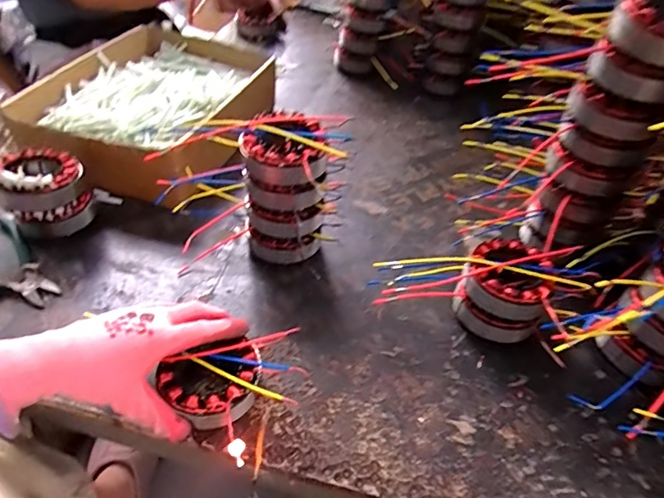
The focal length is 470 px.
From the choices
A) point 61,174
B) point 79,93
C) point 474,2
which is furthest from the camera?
point 474,2

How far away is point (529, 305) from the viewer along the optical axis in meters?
0.438

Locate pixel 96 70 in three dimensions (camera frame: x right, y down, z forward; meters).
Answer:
(-0.342, -0.259, 0.686)

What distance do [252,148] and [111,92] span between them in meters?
0.311

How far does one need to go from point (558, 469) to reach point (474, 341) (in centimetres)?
13.4

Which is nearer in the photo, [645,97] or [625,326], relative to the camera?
[645,97]

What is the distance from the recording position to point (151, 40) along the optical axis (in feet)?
2.570

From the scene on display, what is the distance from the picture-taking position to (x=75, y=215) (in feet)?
1.787

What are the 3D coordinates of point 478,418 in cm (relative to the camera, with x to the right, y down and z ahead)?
(13.2, 15.3, 42.6)

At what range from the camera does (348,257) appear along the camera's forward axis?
0.563m

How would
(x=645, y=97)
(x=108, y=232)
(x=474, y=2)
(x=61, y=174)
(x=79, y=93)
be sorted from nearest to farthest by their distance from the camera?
(x=645, y=97)
(x=61, y=174)
(x=108, y=232)
(x=79, y=93)
(x=474, y=2)

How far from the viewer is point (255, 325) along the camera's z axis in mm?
484

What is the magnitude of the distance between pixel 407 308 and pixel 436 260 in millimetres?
66

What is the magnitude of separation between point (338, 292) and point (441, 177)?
28.5cm

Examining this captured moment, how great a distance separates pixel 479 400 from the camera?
0.438 metres

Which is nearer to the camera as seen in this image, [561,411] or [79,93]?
[561,411]

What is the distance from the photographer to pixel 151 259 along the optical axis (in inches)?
21.12

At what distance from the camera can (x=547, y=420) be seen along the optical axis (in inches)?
16.83

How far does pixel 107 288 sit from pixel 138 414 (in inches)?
7.24

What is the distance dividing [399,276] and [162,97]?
0.392 metres

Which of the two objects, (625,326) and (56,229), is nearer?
(625,326)

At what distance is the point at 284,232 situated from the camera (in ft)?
1.663

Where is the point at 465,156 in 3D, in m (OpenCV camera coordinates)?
(0.213, -0.149, 0.756)
